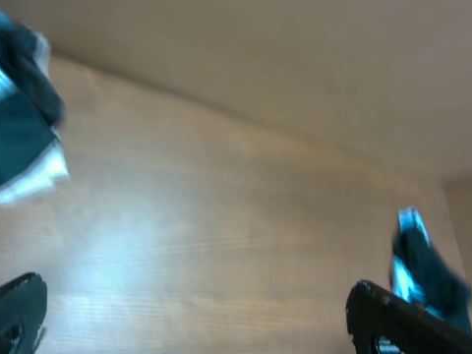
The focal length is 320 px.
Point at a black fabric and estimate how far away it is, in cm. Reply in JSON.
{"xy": [445, 289], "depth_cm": 75.5}
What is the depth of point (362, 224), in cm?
78.6
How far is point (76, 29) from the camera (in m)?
0.49
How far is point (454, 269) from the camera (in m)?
0.92
